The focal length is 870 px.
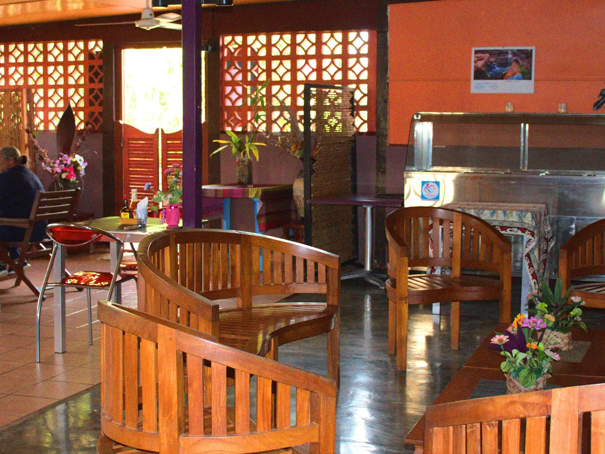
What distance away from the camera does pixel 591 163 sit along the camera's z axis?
659cm

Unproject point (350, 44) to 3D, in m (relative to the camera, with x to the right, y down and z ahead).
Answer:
(0.47, -1.78, 8.47)

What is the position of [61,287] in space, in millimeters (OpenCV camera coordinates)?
(-1389, 347, 4978)

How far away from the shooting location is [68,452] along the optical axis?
11.6 ft

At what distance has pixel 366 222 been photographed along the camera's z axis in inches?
298

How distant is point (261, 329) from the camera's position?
3680 mm

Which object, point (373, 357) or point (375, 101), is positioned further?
point (375, 101)

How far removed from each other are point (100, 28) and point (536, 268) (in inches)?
244

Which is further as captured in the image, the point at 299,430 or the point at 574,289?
the point at 574,289

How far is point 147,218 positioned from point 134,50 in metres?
5.29

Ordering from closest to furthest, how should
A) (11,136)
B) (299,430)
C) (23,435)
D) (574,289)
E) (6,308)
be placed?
(299,430) < (23,435) < (574,289) < (6,308) < (11,136)

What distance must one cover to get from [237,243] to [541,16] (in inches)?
183

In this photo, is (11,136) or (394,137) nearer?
(394,137)

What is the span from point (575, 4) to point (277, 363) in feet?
20.5

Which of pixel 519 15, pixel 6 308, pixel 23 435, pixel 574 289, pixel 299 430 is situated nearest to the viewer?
pixel 299 430

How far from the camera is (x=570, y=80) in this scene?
752 cm

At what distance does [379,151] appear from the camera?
8285 millimetres

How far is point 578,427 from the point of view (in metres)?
1.70

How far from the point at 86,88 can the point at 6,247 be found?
11.5 feet

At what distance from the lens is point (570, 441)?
5.61 feet

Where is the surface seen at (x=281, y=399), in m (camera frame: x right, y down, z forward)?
(-0.06, 0.45, 2.27)

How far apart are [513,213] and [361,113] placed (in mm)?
3162

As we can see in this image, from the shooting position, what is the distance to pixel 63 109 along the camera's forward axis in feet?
33.4
